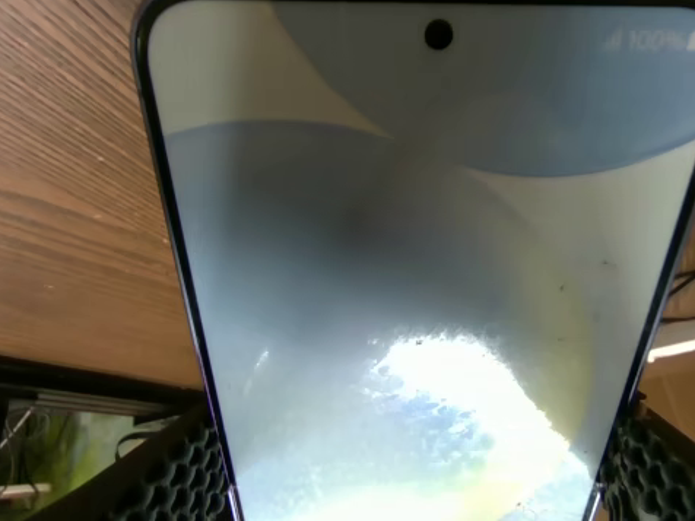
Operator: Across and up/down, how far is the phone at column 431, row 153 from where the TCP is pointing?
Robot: right 0.6 cm, up 5.5 cm
